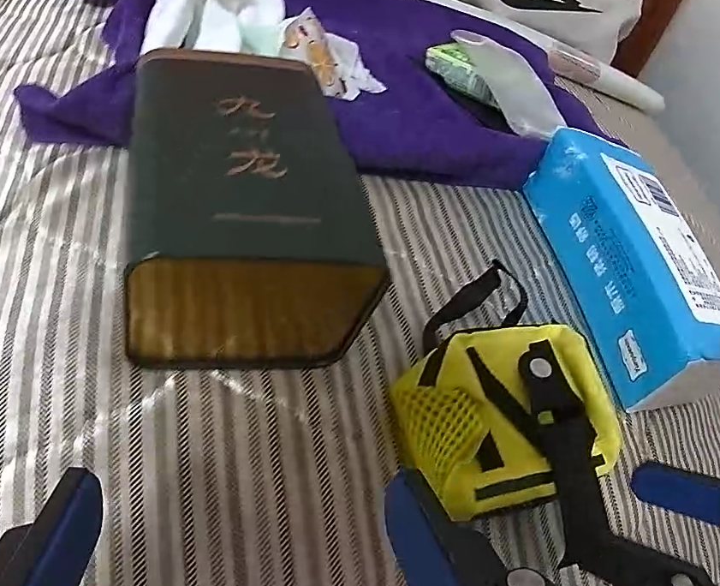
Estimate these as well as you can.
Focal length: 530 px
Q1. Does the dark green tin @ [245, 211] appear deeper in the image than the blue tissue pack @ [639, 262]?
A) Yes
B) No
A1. B) No

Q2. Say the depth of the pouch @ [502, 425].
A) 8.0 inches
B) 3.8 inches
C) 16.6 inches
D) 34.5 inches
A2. A) 8.0 inches

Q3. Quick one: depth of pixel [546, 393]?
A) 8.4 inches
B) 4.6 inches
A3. A) 8.4 inches

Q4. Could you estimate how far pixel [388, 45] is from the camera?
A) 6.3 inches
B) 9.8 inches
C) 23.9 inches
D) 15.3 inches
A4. D) 15.3 inches

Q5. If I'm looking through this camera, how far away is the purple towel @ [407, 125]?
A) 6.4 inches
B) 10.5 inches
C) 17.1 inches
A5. B) 10.5 inches

